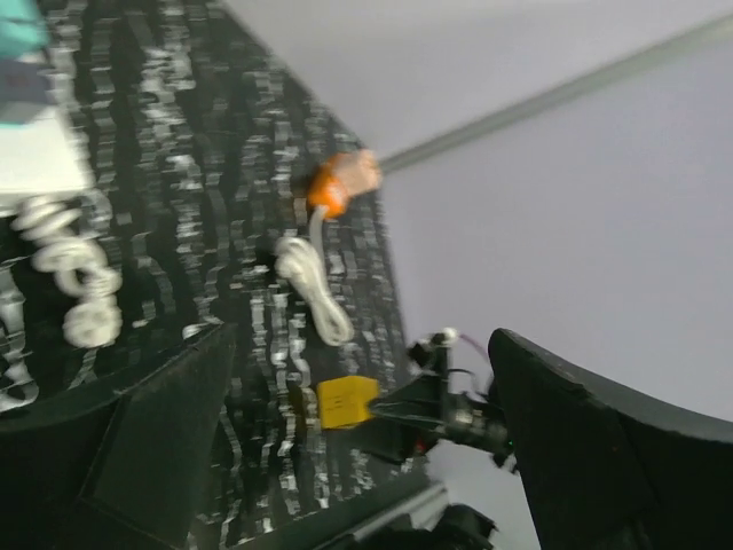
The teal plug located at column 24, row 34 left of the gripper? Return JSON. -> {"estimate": true}
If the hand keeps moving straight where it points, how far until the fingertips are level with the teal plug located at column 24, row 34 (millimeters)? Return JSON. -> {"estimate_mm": 228}
